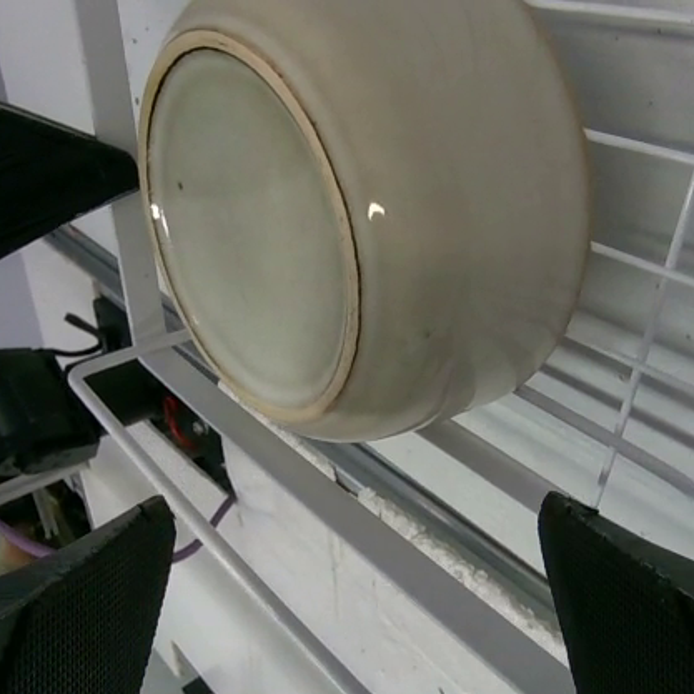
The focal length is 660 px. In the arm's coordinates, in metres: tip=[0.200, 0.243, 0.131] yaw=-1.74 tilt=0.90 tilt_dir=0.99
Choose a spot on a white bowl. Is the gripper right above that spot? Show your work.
White bowl: at (363, 167)
Going straight down, the gripper lands at: (637, 337)
Gap right in the picture ≈ -0.016 m
Gap up in the picture ≈ 0.065 m
Picture right, in the arm's axes = (cos(yaw), sin(yaw)) = (cos(-1.74), sin(-1.74)) = (-0.168, -0.986)
Picture up, in the arm's axes = (-sin(yaw), cos(yaw)) = (0.986, -0.168)
Move = gap right * picture right + gap up * picture up = -0.016 * (-0.168, -0.986) + 0.065 * (0.986, -0.168) = (0.067, 0.005) m
Goal = tip + move = (0.200, 0.243) + (0.067, 0.005) = (0.267, 0.248) m
Distance to move = sqrt(0.067^2 + 0.005^2) = 0.067 m
Lined up (within 0.02 m)? 0.067 >= 0.02, so no
